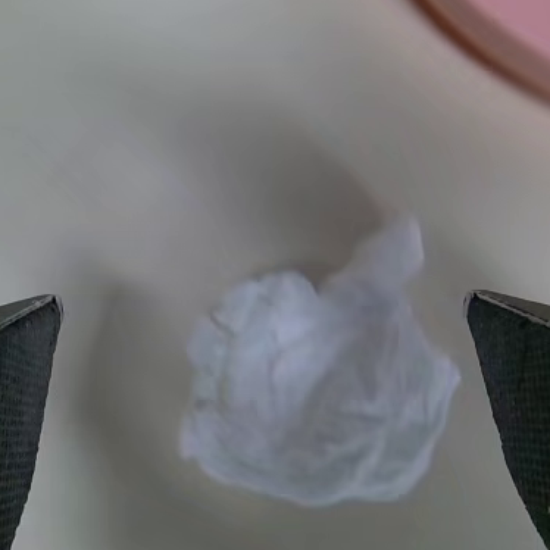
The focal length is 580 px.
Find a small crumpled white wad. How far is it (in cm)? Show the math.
Position in the image: (322, 384)
Edges: (184, 417), (437, 348)
Size in the image = √((437 − 184)² + (417 − 348)²) = 262 px
True size ≈ 5.2 cm
Distance = focal length × true size / size in the image = 580 × 5.2 / 262 = 11.5 cm
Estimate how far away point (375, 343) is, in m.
0.110
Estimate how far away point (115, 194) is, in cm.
13.7
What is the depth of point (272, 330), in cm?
11.3
